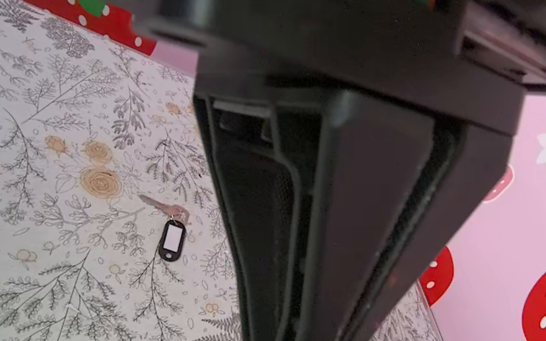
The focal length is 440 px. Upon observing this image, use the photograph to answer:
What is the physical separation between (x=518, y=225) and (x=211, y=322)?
450 millimetres

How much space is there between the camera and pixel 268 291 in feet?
0.360

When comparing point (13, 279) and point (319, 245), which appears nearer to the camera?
point (319, 245)

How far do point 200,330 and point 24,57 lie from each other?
34.7 cm

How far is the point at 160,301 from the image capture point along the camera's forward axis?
1.419ft

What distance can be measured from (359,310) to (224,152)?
0.048 metres

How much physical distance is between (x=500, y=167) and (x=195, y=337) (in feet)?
1.269

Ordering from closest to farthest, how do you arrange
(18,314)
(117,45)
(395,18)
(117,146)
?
(395,18) → (18,314) → (117,146) → (117,45)

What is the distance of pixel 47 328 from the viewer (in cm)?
36.9

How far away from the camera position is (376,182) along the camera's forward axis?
2.84 inches

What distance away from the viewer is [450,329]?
64.7 centimetres

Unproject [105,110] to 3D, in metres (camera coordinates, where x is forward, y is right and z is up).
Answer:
(0.558, -0.187, 0.064)

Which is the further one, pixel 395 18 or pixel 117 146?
pixel 117 146

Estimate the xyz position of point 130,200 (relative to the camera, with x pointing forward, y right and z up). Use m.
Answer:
(0.492, -0.143, -0.031)

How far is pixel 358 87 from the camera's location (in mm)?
64

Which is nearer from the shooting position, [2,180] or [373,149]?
[373,149]

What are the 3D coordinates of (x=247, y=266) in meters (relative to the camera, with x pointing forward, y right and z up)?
(0.110, -0.005, -0.022)

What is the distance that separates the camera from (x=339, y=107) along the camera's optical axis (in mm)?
64

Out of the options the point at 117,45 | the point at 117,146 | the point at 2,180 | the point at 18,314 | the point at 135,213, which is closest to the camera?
the point at 18,314

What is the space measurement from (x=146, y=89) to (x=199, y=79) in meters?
0.539

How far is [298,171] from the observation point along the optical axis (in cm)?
7.7

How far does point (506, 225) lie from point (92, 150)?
0.556 metres

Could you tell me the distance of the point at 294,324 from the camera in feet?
0.297
